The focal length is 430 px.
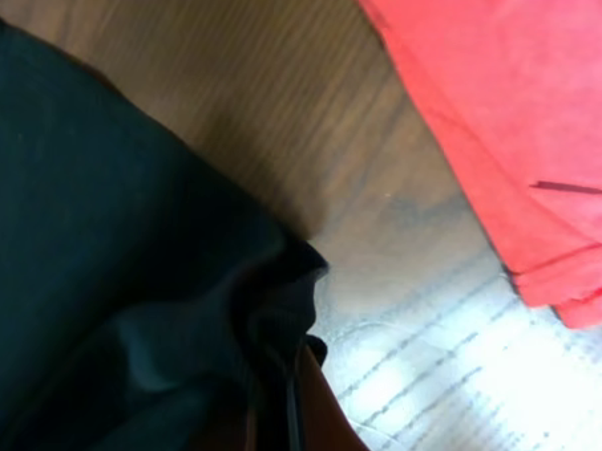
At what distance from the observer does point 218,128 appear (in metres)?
0.229

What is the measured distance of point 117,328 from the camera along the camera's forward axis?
9.50 inches

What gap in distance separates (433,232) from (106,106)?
0.617 feet

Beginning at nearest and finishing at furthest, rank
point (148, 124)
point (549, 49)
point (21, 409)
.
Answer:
point (549, 49) → point (148, 124) → point (21, 409)

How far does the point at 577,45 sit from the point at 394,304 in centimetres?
14.7

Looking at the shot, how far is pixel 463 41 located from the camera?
0.664 feet

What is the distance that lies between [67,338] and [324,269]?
0.162 meters

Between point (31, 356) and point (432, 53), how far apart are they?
0.939 ft

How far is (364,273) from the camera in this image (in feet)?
0.764

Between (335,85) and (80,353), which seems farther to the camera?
(80,353)

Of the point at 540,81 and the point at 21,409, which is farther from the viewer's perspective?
the point at 21,409

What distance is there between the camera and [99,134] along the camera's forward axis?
23.1cm

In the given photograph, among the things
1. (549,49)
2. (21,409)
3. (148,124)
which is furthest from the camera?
(21,409)

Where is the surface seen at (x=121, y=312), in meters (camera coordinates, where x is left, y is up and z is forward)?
(0.104, -0.050, 0.242)

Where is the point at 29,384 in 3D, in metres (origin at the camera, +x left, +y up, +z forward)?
(0.172, -0.101, 0.260)

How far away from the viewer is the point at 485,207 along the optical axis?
21.6 centimetres

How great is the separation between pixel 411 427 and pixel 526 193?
14.0 cm

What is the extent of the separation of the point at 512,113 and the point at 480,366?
130mm

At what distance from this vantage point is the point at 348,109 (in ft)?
0.721

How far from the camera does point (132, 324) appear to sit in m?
0.239

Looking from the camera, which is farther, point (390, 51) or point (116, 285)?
point (116, 285)

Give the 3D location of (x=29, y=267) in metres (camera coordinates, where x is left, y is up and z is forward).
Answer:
(0.163, -0.025, 0.247)

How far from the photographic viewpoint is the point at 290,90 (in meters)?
0.222
